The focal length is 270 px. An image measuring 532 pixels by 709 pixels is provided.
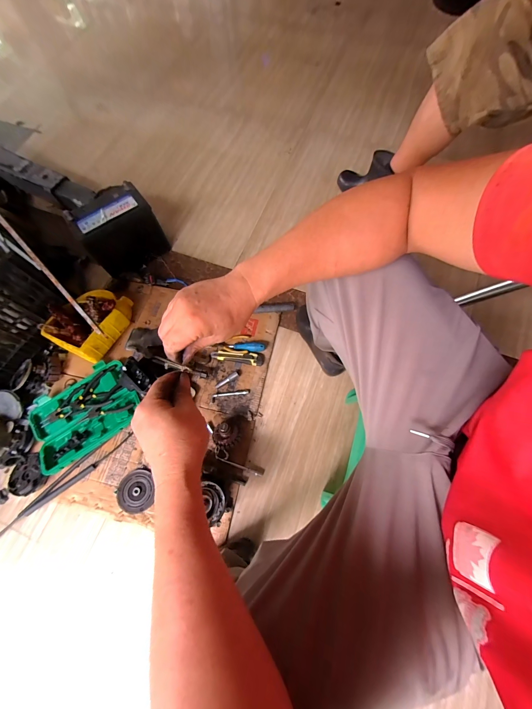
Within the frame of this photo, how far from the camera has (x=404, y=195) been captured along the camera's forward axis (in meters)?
0.294

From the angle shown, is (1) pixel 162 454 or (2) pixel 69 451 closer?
(1) pixel 162 454

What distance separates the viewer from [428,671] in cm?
27.2

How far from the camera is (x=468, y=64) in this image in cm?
58.6

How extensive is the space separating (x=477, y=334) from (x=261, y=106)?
1532 mm

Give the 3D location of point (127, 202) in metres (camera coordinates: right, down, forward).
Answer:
(-0.423, -0.462, 0.817)

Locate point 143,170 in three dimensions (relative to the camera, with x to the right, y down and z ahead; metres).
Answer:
(-0.515, -0.773, 1.124)

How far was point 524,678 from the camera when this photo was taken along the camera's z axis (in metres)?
0.148

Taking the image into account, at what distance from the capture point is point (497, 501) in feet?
0.753

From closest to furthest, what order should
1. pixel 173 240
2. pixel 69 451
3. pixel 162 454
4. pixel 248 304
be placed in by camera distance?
pixel 162 454
pixel 248 304
pixel 69 451
pixel 173 240

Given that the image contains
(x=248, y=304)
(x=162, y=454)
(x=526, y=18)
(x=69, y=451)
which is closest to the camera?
(x=162, y=454)

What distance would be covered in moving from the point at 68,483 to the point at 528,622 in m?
0.930

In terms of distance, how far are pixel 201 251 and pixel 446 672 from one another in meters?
1.102

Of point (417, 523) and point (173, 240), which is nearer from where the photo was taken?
point (417, 523)

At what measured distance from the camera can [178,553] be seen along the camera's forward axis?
0.717 feet

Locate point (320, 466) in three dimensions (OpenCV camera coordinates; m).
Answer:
(0.149, 0.306, 0.733)

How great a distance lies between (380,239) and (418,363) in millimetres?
186

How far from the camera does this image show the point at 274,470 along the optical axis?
74.5 cm

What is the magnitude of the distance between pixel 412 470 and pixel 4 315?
1031 mm

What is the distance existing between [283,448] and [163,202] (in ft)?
3.274

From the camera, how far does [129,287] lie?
0.943 metres

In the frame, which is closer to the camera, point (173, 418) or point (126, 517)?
point (173, 418)

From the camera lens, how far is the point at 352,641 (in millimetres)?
257
